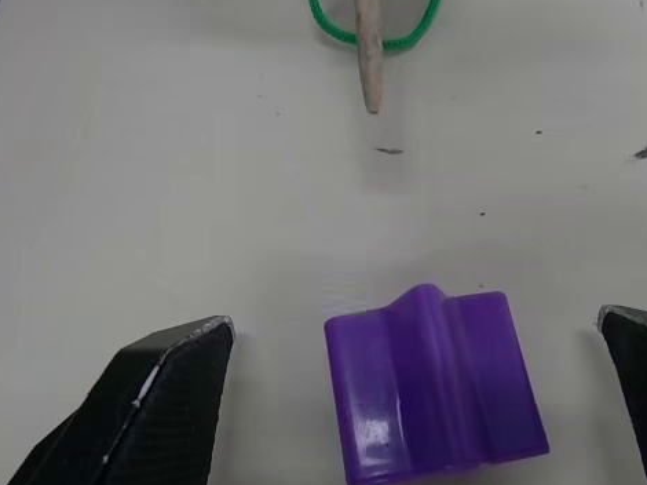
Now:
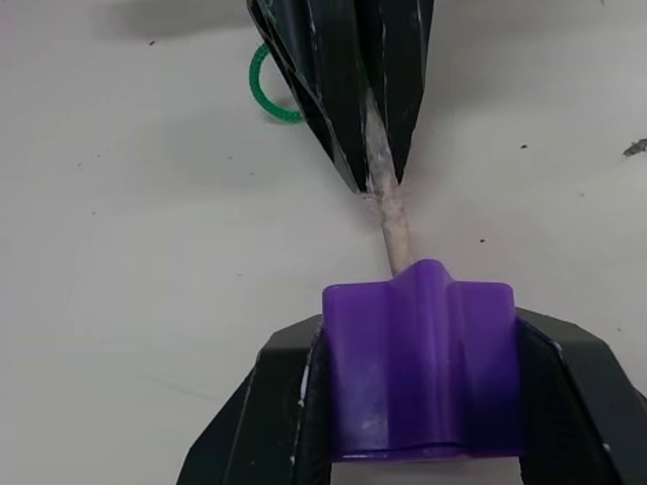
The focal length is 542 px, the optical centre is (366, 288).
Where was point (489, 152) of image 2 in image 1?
[504, 132]
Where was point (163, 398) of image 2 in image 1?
[156, 310]
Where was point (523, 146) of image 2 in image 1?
[536, 132]
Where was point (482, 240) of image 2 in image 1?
[482, 214]
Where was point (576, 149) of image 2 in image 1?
[589, 144]
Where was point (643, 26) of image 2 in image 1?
out of view
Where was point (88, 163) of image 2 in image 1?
[121, 80]
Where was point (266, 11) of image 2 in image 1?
moved
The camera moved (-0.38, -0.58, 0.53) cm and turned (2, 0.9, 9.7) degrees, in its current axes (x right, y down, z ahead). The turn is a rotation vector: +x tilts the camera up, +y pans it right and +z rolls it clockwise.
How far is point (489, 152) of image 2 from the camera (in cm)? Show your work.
In image 1: (504, 132)
Lens distortion: small
With the camera's turn undone = (504, 132) rotated by (-2, -0.9, -9.7) degrees = (467, 133)
Shift in x = 467 - 489 = -22 px
Pixels from centre = 467 - 366 = 101 px
Depth = (focal length × move right - pixels from centre × move ahead) / shift = (542 × (-0.38) - 101 × 0.53) / (-22) = (-205.96 - 53.53) / (-22) = -259.49 / (-22) = 11.8 cm
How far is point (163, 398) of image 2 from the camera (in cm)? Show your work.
In image 1: (156, 310)
Lens distortion: small
With the camera's turn undone = (156, 310) rotated by (-2, -0.9, -9.7) degrees = (154, 365)
Shift in y = 365 - 398 = -33 px
Pixels from centre = 365 - 288 = 77 px
Depth = (focal length × move down - pixels from centre × move ahead) / shift = (542 × (-0.58) - 77 × 0.53) / (-33) = (-314.36 - 40.81) / (-33) = -355.17 / (-33) = 10.8 cm
